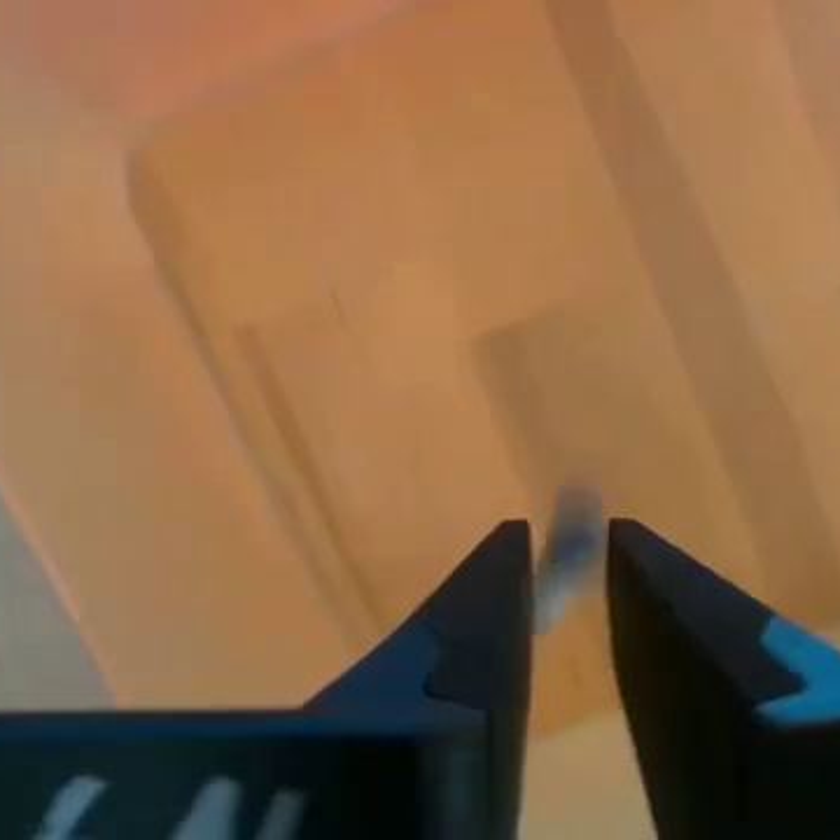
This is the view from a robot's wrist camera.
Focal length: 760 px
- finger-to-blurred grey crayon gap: 0.071 m
